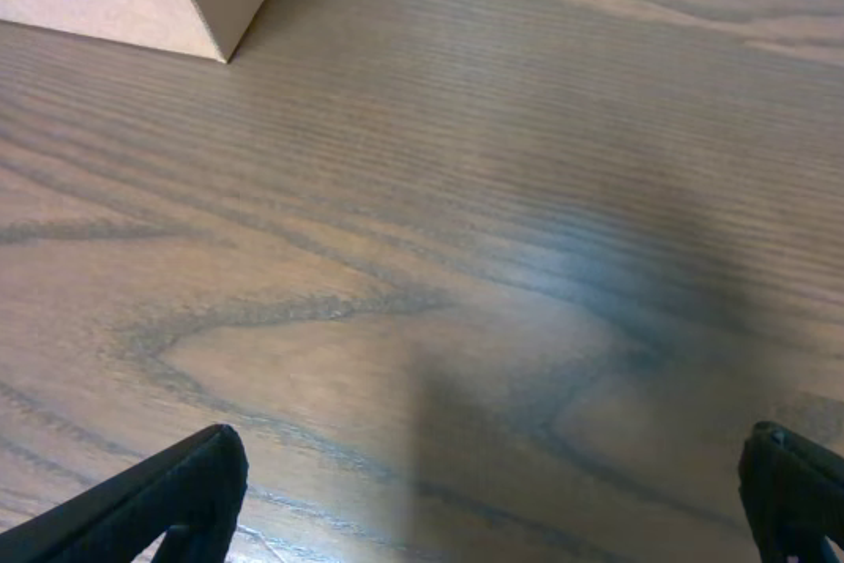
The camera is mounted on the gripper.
> Work out how far the gripper fingertips are from the box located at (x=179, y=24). (Unit: inches) Write numbers in words.
nine inches
